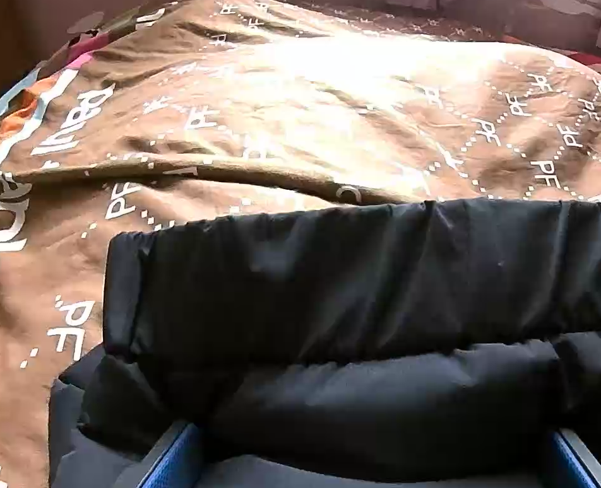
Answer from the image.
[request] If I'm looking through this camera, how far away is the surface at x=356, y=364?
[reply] 8.9 centimetres
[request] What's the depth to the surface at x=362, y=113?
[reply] 30.8 centimetres
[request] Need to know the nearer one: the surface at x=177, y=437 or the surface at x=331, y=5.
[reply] the surface at x=177, y=437
